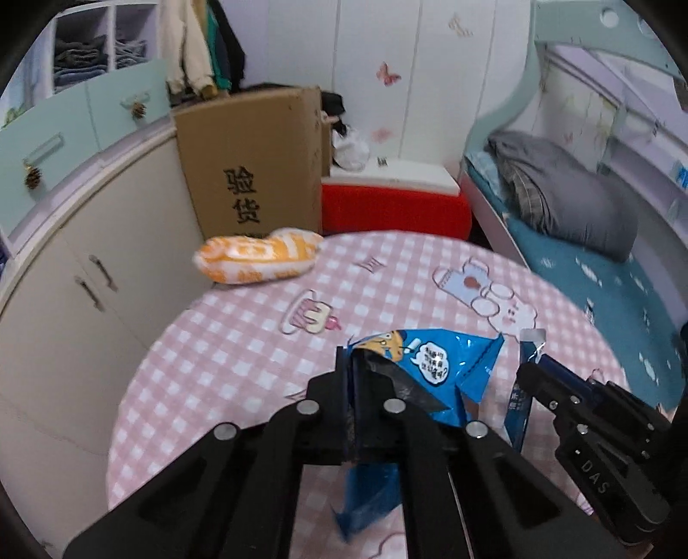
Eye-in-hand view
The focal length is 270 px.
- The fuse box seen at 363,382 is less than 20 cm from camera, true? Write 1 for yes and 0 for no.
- I can't find the fuse box in this picture.
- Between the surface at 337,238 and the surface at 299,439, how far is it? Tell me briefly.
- It comes to 27.7 cm.
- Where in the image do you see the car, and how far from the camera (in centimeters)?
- I can't find the car in this picture.
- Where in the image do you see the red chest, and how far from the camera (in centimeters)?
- 396,206, 120.4 cm
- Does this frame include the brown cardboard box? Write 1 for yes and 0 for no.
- 1
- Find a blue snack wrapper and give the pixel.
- 434,369
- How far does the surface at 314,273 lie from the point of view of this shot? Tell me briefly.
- I'd say 28.2 cm.
